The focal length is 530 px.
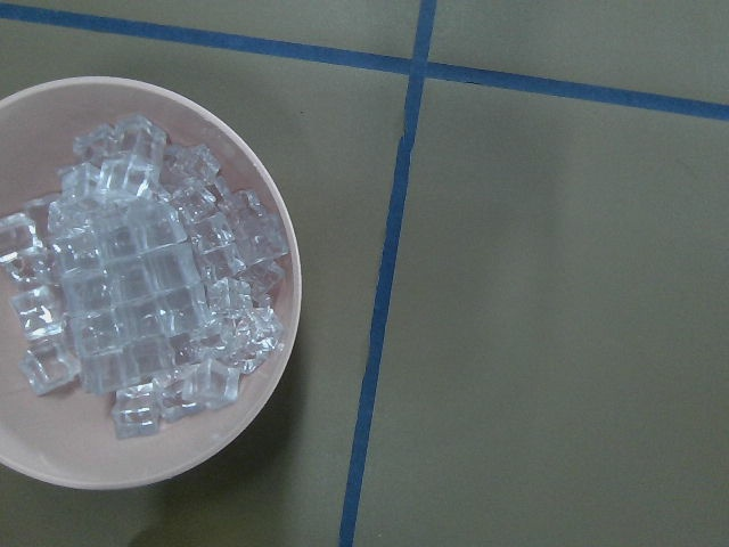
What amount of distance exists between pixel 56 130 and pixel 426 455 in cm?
29.7

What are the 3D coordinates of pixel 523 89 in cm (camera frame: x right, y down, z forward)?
(10.3, -11.9, 34.3)

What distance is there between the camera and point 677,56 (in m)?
0.341

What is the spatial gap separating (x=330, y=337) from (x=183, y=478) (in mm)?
137

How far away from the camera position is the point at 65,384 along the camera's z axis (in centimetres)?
31.3

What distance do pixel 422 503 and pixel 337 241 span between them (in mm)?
184

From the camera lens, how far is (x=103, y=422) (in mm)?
308

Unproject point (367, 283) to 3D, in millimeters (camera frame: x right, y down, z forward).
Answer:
(1, 8, 350)

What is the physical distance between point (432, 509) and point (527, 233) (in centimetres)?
19.6

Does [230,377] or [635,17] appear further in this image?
[635,17]

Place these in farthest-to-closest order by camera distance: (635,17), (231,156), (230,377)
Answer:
(635,17) > (230,377) > (231,156)

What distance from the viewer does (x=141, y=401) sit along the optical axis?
1.007 feet

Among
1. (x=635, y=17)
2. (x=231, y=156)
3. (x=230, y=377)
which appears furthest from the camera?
(x=635, y=17)

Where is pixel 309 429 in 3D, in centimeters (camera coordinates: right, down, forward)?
(-3.8, 10.5, 35.3)

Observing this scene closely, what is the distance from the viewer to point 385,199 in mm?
347

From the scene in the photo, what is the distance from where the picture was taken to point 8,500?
0.358 meters

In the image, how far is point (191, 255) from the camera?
0.297 metres

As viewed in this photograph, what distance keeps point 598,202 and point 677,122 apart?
7.2cm

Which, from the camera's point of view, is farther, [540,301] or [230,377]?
[540,301]

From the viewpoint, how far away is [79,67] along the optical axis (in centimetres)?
35.0

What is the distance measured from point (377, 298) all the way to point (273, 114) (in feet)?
0.456

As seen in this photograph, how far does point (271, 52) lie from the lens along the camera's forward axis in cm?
34.6
